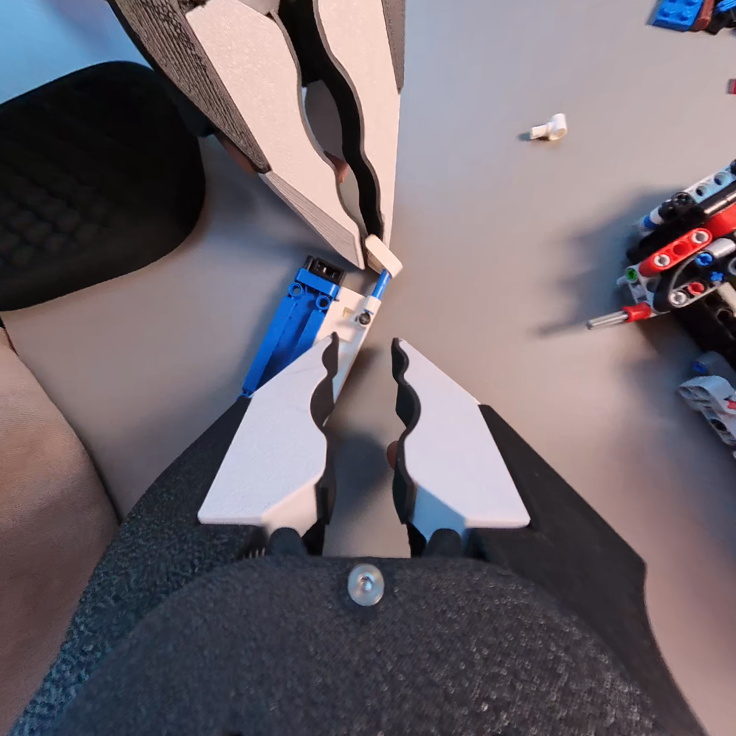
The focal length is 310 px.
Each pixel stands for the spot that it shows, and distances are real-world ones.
Quick check: how far is the spot at pixel (497, 640) from the spot at pixel (626, 128)? 8.8 inches.
Quick check: how far is the spot at pixel (442, 151) from the spot at pixel (357, 93)? 2.8 inches.
Quick check: how far is the spot at pixel (530, 529) from the spot at pixel (194, 730)? 2.3 inches.
Is the spot at pixel (626, 128) more distant from the camera than 10 inches? No.
From the camera, how far is the spot at pixel (341, 281)? 6.6 inches.
